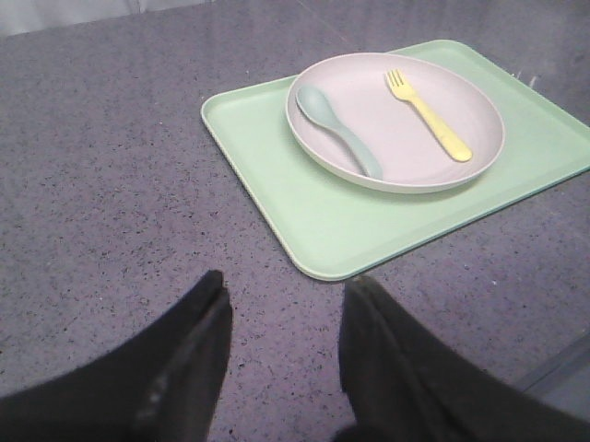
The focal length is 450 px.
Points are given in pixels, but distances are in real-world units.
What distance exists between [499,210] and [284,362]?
245 millimetres

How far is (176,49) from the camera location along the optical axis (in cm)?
58.7

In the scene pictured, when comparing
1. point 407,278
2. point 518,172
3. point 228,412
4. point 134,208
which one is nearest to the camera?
point 228,412

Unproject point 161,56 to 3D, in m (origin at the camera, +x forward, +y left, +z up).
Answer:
(0.571, 0.168, 0.181)

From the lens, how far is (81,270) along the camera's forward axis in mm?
350

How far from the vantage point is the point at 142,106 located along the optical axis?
1.632 feet

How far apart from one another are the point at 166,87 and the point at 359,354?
1.579 ft

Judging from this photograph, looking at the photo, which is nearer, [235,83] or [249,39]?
[235,83]

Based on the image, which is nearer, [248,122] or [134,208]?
[134,208]

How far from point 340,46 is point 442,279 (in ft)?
1.234

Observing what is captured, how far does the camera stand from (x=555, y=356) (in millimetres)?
324

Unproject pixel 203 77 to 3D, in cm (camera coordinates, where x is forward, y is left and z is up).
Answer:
(54.4, 11.1, 14.7)

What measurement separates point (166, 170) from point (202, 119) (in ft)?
0.279

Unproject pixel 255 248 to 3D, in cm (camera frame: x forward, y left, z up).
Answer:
(37.3, 3.3, -3.9)

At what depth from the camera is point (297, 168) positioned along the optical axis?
1.443ft

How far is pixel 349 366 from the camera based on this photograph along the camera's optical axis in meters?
0.112

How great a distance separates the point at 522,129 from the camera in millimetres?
503

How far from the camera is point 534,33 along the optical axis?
0.665 metres

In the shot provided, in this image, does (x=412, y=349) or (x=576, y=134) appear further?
(x=576, y=134)

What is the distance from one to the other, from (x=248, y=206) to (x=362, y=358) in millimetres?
309

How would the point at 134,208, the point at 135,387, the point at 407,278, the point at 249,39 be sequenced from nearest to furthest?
the point at 135,387, the point at 407,278, the point at 134,208, the point at 249,39

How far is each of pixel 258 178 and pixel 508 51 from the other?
425 mm

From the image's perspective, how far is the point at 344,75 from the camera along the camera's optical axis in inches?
21.18
